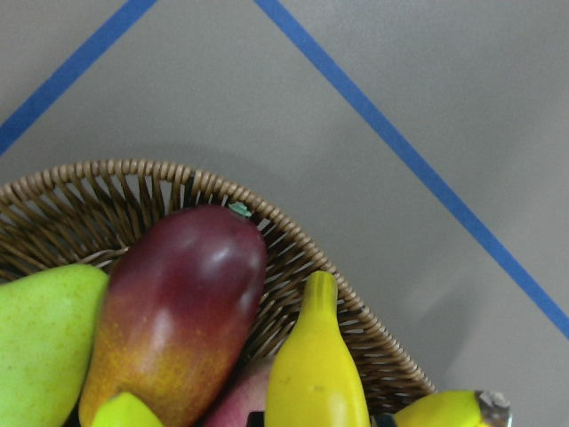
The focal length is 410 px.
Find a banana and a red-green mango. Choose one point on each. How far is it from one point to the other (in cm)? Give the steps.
Banana: pixel (316, 374), depth ~ 12.5 cm
Red-green mango: pixel (178, 320), depth ~ 16.0 cm
Difference in the image plane ~ 5.2 cm
Depth difference = 16.0 - 12.5 = 3.5 cm
Distance = sqrt(difference in the image plane**2 + depth difference**2) = sqrt(5.2**2 + 3.5**2) = 6.3 cm
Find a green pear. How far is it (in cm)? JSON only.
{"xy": [36, 346], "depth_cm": 15.6}
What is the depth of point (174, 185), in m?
0.185
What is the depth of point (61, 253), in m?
0.203
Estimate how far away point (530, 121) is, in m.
0.254
